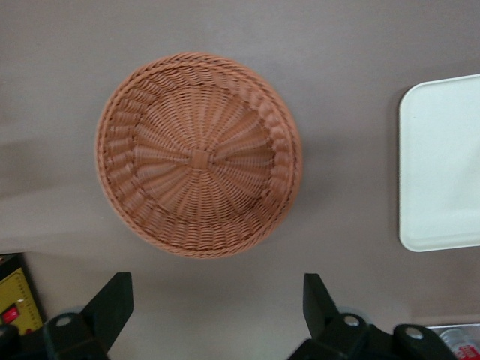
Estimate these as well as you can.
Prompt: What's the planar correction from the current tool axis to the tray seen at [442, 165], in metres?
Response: To center the tray seen at [442, 165] on the tool axis, the gripper moves 0.319 m right and 0.034 m up.

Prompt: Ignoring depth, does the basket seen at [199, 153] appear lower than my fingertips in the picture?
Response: No.

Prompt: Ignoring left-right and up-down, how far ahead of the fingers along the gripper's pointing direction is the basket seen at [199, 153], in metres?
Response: Along where the gripper points, the separation between its tips and the basket seen at [199, 153] is 0.291 m.

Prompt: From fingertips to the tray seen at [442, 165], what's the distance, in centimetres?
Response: Right now, the tray seen at [442, 165] is 42.7 cm from the gripper tips.

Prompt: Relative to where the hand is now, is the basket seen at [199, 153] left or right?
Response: Relative to the gripper, the basket seen at [199, 153] is on the left.

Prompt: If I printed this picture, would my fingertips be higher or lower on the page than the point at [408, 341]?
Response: The fingertips are higher in the picture.

